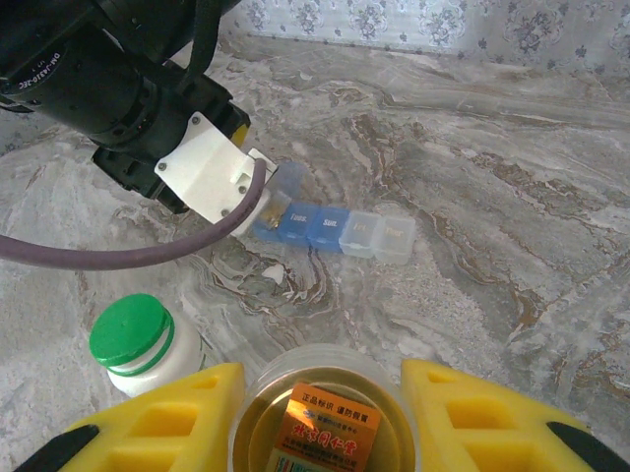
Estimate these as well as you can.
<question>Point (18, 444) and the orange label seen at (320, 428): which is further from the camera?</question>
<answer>Farther: point (18, 444)</answer>
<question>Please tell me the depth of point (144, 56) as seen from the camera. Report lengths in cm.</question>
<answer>It's 20.8 cm away.</answer>
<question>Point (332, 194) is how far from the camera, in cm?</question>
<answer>Point (332, 194) sits about 39.1 cm away.</answer>
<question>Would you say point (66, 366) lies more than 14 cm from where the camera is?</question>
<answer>yes</answer>
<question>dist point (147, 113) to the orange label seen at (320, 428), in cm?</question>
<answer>The distance is about 21.9 cm.</answer>
